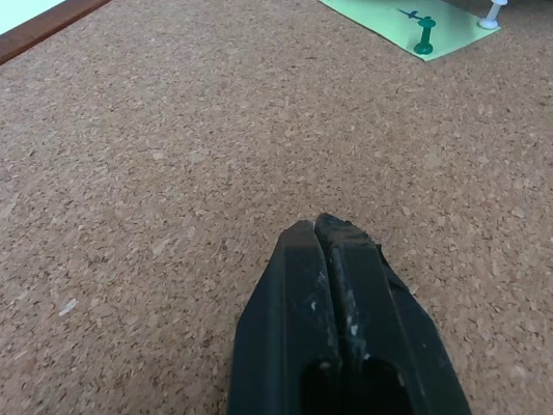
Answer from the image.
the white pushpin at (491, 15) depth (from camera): 17.5cm
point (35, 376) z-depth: 8.6cm
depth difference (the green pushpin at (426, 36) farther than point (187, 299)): 6.5cm
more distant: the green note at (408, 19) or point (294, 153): The green note at (408, 19)
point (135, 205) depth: 11.7cm
